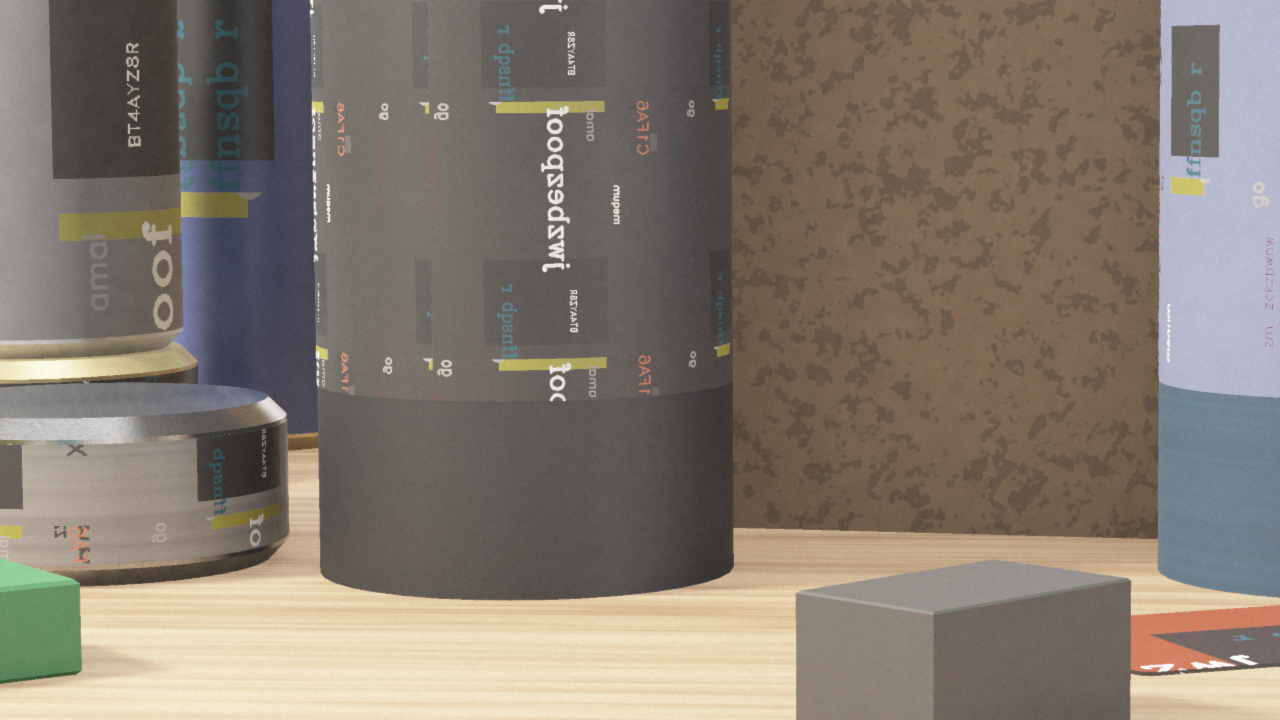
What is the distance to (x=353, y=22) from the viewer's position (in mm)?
662

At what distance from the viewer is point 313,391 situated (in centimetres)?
91.7

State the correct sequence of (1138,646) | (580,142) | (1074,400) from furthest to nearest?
1. (1074,400)
2. (580,142)
3. (1138,646)

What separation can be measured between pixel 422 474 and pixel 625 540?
0.141ft

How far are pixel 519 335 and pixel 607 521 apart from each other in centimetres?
4.2

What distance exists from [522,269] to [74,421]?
10.1cm

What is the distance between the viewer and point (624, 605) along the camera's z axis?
0.651m

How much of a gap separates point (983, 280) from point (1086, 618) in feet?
0.747

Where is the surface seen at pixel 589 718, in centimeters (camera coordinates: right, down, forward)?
(-0.8, 5.9, 53.9)

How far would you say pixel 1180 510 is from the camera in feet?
2.207

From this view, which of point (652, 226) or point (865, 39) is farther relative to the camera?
point (865, 39)

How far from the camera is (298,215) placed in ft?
2.989

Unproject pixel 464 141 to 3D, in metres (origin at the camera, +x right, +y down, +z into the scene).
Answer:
(-0.035, -0.043, 0.651)

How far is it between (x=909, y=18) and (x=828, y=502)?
11.2 cm

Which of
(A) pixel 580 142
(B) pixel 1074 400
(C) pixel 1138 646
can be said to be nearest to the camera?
(C) pixel 1138 646

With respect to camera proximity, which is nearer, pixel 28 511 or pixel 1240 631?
pixel 1240 631

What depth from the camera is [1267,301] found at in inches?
25.60

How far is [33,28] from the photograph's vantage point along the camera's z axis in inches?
31.72

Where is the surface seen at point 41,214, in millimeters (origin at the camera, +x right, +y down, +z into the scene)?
(-147, -36, 810)

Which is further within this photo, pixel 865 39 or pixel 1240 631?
pixel 865 39

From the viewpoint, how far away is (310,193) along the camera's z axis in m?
0.913

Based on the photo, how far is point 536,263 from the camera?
2.140 feet

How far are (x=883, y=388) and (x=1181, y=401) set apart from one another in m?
0.095
